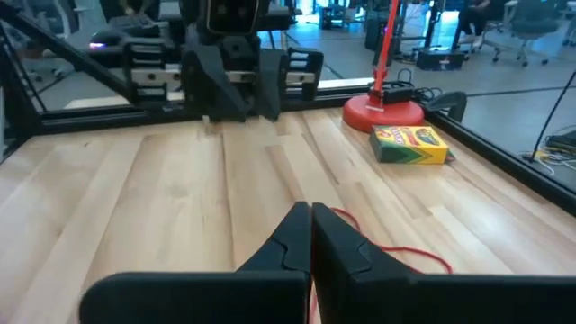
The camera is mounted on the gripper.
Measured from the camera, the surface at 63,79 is 322cm away.
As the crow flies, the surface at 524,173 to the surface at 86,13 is 455cm.
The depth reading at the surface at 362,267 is 6cm.
